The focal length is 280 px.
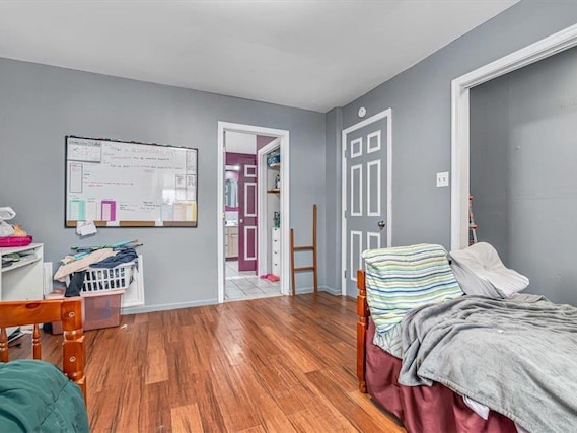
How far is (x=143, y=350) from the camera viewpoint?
87.2 inches

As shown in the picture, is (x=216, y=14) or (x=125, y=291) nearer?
(x=216, y=14)

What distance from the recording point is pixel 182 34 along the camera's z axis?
7.46 ft

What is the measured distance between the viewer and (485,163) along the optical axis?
282 centimetres

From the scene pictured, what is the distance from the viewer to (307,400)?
157 centimetres

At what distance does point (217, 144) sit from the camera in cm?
336

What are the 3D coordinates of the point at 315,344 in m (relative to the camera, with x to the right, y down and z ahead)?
(0.22, 1.02, 2.26)

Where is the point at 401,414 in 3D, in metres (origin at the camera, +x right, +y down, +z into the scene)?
(0.55, 0.95, 1.34)

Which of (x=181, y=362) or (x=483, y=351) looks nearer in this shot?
(x=483, y=351)

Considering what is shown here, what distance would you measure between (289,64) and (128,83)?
1719mm

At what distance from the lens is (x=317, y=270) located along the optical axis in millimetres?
3909

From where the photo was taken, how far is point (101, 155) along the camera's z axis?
2928 mm

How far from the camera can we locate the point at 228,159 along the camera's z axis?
6.16 meters

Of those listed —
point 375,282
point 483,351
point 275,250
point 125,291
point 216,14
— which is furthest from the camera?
point 275,250

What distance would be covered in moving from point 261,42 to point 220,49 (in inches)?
14.9

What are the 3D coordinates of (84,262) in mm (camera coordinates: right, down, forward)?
(-1787, 401, 2585)

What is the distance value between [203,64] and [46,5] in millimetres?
1102

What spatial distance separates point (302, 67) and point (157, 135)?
169 centimetres

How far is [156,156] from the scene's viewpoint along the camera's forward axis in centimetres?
311

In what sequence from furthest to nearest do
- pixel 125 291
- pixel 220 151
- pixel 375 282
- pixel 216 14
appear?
pixel 220 151 > pixel 125 291 > pixel 216 14 > pixel 375 282

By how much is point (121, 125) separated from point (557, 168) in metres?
4.09

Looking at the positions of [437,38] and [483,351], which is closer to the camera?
[483,351]

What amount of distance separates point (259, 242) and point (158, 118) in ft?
8.40
